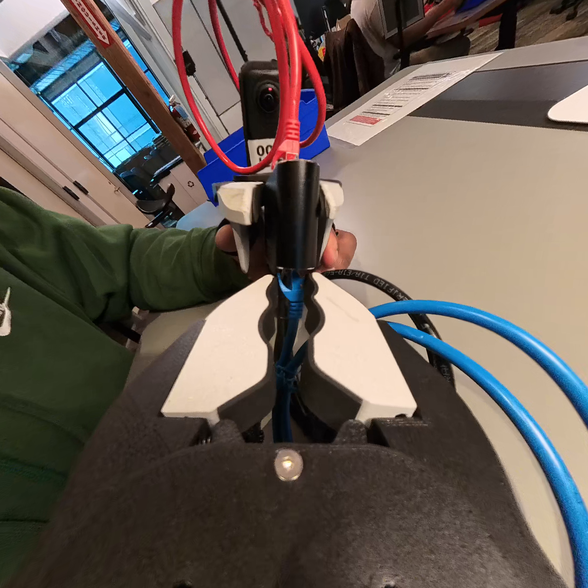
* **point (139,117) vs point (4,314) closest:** point (4,314)
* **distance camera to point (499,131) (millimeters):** 292
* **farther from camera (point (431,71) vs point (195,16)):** point (195,16)
